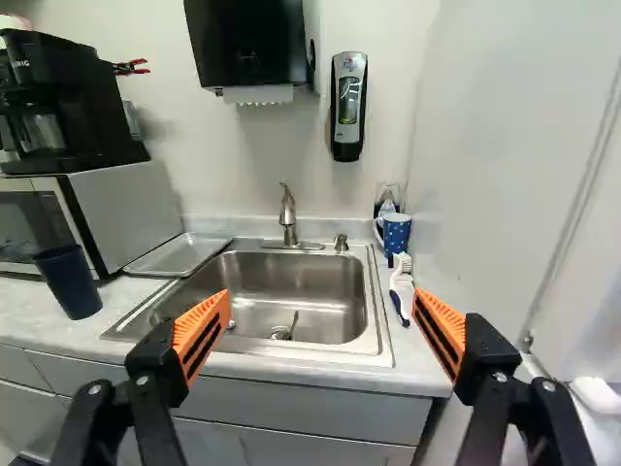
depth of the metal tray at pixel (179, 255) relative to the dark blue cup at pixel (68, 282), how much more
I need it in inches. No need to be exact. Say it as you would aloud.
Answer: Thirteen inches.
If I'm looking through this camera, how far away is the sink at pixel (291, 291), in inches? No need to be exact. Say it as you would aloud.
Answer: Thirty-five inches.
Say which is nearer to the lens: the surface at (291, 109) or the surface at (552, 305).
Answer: The surface at (552, 305).
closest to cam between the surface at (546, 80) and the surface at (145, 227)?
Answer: The surface at (546, 80).
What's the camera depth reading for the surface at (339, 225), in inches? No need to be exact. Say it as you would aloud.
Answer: Thirty-seven inches.
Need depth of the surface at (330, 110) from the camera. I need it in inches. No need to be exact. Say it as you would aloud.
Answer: Thirty-one inches.
